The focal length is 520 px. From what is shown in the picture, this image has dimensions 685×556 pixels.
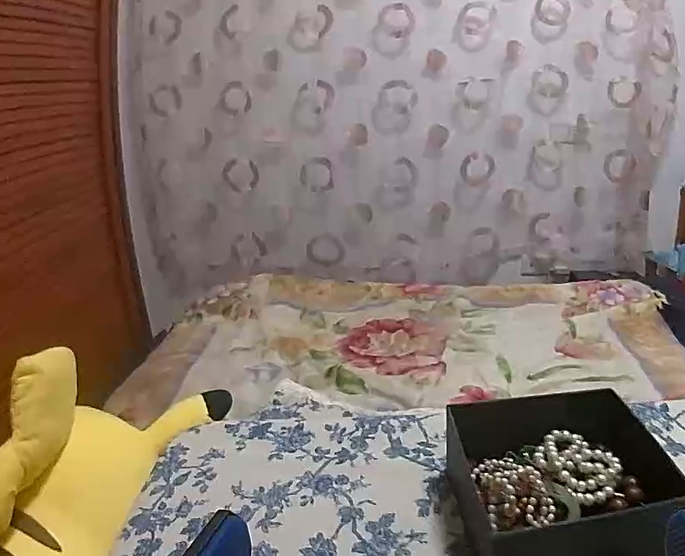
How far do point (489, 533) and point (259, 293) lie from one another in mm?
1227

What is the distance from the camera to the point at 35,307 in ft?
2.85

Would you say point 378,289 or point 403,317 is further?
point 378,289

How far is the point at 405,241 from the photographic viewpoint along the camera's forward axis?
85.88 inches

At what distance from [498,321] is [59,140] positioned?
44.22 inches

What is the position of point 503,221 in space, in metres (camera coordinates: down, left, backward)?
(-0.251, -0.672, -2.117)

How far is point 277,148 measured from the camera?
209.2 cm

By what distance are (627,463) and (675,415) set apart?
0.411ft

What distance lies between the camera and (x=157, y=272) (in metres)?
2.30

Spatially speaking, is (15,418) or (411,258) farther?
(411,258)

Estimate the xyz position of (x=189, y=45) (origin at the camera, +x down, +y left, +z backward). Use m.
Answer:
(-0.988, 0.685, -1.971)

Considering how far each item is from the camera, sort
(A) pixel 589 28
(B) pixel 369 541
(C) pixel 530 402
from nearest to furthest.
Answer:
(B) pixel 369 541 < (C) pixel 530 402 < (A) pixel 589 28

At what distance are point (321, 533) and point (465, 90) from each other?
1.97 meters

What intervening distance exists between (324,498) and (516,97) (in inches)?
77.80

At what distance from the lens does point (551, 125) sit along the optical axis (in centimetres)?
196.5

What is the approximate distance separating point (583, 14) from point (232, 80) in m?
1.46

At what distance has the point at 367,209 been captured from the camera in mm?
2146

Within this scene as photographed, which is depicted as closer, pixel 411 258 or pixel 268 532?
pixel 268 532

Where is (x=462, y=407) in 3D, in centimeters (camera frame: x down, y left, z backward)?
(8.9, -8.1, -34.0)

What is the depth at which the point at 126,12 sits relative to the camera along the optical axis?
1923 millimetres

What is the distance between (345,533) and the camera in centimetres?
30.7

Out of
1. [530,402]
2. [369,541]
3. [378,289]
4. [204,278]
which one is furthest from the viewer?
[204,278]

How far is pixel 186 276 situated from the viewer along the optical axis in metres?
2.29
